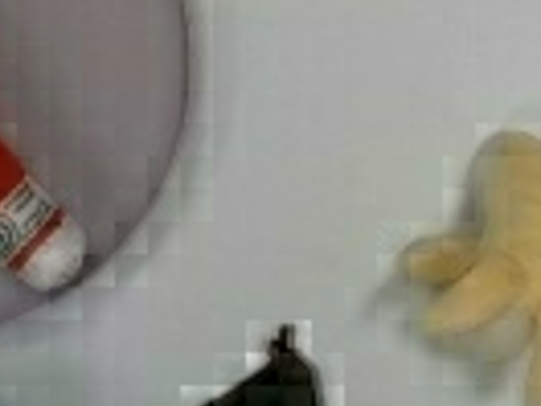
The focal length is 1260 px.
3D distance between point (309, 59) and point (96, 108) (cm): 9.7
point (284, 256) distance to camera (cm): 56.4
point-to-point distance point (284, 256)–point (96, 47) (cm): 12.5
estimated depth of point (145, 100) (cm): 55.8
distance camera to point (309, 59) (cm): 56.4
sensor-to-point (96, 47) distance (cm): 55.6
